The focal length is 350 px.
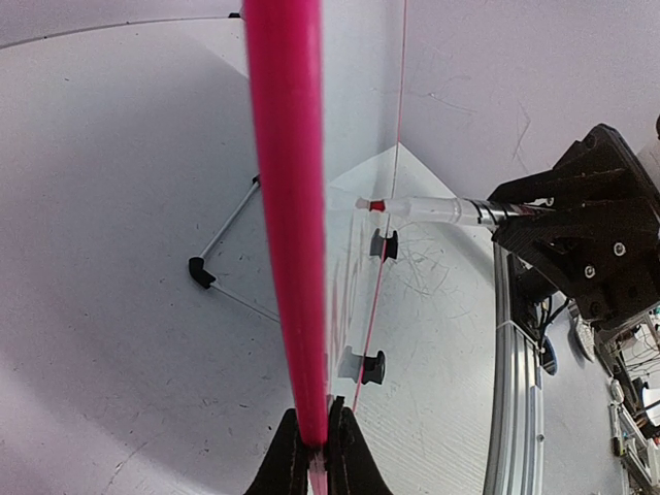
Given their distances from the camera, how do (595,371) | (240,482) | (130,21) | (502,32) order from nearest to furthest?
(240,482) < (130,21) < (502,32) < (595,371)

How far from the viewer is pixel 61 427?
0.453ft

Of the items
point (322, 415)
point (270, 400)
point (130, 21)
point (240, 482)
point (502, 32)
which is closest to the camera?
point (322, 415)

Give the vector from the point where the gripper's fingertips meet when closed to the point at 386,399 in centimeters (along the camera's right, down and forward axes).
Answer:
(5.6, 8.6, 18.7)

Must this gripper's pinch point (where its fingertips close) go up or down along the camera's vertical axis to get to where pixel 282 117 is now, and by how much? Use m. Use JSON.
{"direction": "up", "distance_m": 0.065}

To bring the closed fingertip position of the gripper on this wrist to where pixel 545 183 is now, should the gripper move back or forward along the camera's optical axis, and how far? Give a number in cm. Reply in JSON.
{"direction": "forward", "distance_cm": 3.4}

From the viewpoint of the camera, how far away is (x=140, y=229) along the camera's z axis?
244 mm

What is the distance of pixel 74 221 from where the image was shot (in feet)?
0.70

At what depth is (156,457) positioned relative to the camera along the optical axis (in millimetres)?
161

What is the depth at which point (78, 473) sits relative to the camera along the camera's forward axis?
0.13 metres

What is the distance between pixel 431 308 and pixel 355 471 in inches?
14.14

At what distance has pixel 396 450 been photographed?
253 mm

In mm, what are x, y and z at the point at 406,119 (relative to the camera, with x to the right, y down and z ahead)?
(173, -247, 669)

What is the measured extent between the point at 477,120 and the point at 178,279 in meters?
0.61

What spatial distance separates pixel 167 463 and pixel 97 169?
0.23 metres

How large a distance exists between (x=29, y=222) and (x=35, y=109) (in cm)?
13.2

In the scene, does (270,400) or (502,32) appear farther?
(502,32)

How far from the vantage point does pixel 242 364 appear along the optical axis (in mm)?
231

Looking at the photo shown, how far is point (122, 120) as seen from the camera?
29.3 cm

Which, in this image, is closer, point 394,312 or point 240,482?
point 240,482

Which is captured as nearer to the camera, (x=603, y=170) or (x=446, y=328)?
(x=603, y=170)

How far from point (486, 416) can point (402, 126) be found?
552 millimetres

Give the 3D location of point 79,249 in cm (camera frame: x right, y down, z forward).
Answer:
(-16.7, 0.5, 20.4)

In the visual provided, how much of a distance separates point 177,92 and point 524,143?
0.61 meters

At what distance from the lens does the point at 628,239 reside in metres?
0.11

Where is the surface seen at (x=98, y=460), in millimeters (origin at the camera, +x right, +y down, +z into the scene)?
(-123, 121, 140)

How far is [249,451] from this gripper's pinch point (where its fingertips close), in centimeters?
13.8
